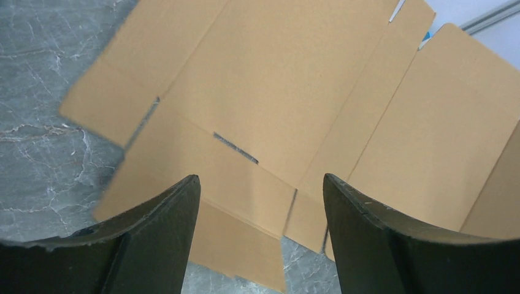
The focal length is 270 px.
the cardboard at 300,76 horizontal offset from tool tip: Right by 47 mm
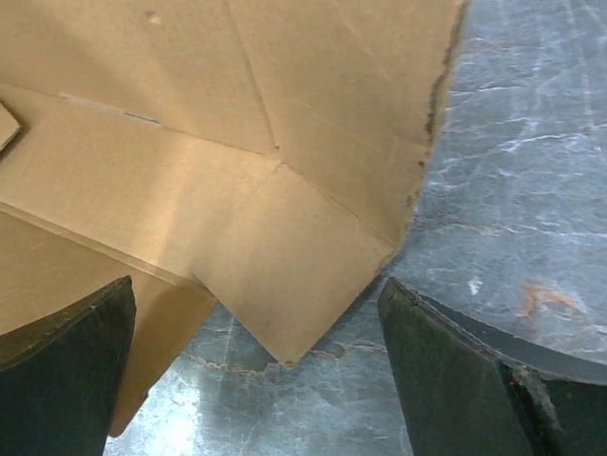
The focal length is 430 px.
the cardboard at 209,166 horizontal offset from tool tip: Left by 20 mm
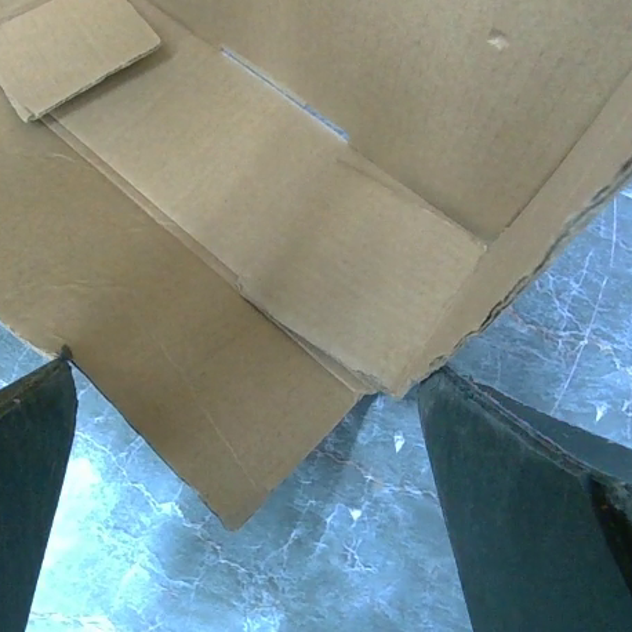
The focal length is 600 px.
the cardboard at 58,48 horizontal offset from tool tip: Left by 60 mm
